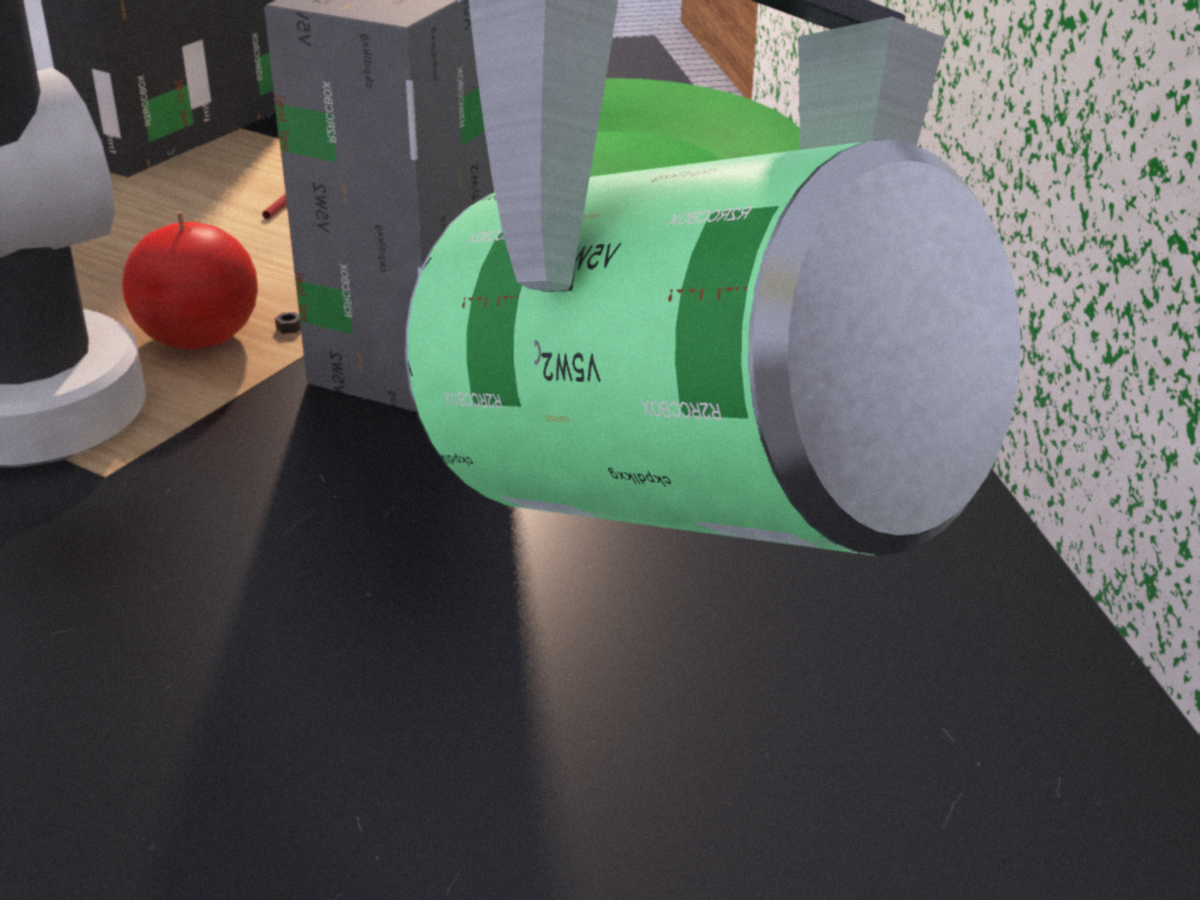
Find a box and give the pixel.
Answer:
[371,170]

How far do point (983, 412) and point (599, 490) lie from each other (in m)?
0.075

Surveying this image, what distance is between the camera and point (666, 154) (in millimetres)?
1047

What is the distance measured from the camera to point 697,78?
3.157 m

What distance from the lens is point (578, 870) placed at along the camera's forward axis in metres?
0.515

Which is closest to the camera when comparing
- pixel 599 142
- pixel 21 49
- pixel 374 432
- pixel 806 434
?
pixel 806 434

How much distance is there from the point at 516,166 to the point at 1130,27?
1.840 ft

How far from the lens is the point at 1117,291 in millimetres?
776

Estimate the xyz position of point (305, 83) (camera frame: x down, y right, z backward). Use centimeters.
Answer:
(-16.9, -13.6, -69.2)

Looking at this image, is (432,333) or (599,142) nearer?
(432,333)

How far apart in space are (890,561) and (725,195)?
424mm

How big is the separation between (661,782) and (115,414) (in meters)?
0.346

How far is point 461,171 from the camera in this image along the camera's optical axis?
2.396 feet

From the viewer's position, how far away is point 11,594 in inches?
25.16

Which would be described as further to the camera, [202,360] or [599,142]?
[599,142]

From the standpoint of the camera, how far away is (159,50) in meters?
1.005

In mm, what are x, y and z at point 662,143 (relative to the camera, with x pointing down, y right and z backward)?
(-217, 44, -1064)

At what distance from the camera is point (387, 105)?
679 mm
